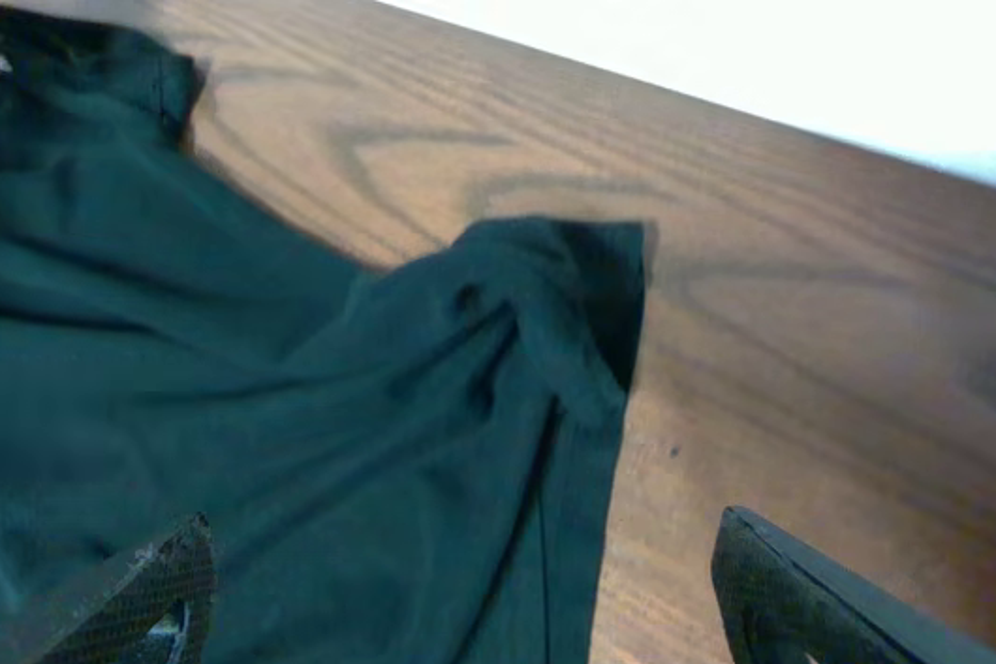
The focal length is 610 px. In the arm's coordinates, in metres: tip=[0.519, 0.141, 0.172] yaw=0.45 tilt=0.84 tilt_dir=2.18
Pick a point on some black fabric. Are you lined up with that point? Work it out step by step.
Black fabric: at (145, 365)
Spot straight below the gripper: (530, 580)
Gap right in the image ≈ -0.199 m
Gap up in the image ≈ 0.105 m
Image right, in the arm's axes = (cos(yaw), sin(yaw)) = (cos(0.45), sin(0.45)) = (0.900, 0.435)
Image up, in the arm's axes = (-sin(yaw), cos(yaw)) = (-0.435, 0.900)
Move = gap right × image right + gap up × image up = -0.199 × (0.900, 0.435) + 0.105 × (-0.435, 0.900) = (-0.225, 0.008) m
Goal = tip + move = (0.519, 0.141) + (-0.225, 0.008) = (0.294, 0.149) m
Length of the move = √((-0.225)² + 0.008²) = 0.225 m
Lined up (within 0.02 m)? 0.225 ≥ 0.02, so no
